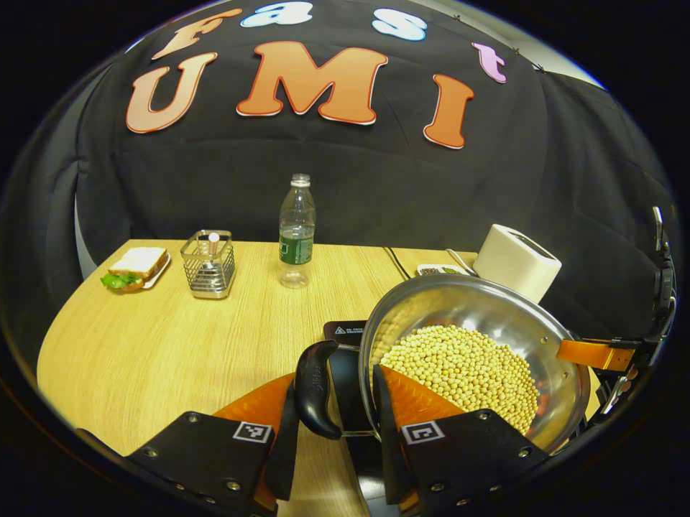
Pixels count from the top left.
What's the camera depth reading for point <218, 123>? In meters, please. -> about 0.436 m
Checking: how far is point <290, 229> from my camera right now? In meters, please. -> about 0.372 m
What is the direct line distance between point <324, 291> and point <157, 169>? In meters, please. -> about 0.643 m
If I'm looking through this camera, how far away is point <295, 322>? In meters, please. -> about 0.343 m
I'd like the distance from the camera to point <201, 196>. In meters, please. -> about 0.550 m
